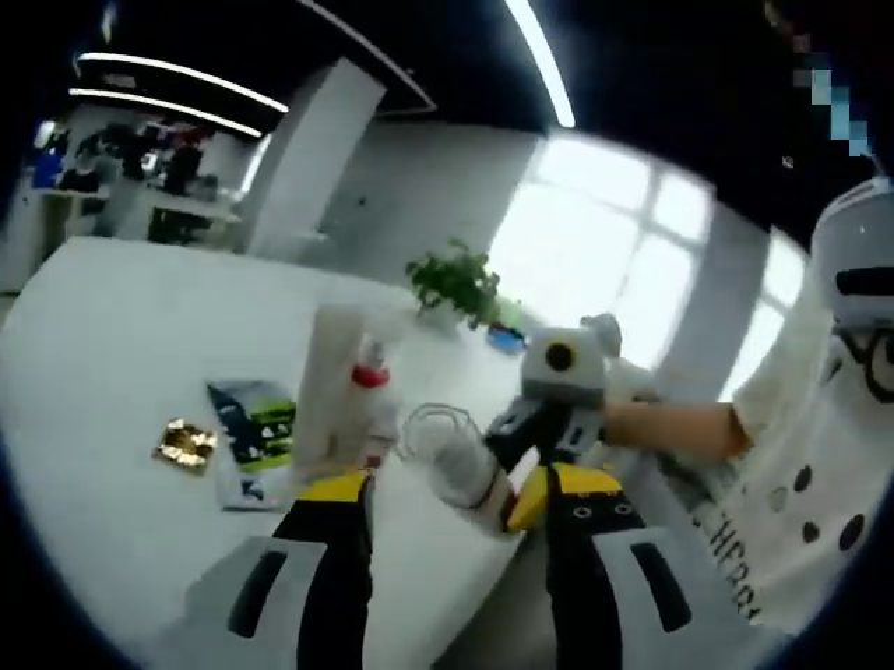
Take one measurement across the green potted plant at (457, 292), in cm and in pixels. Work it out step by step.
True size ~ 30.8 cm
Edge pixels: (438, 256), (476, 326)
Size in pixels = sqrt((476 - 438)**2 + (326 - 256)**2) = 80 px
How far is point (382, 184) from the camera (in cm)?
312.7
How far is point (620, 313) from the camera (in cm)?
216.1
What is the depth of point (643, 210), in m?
2.030
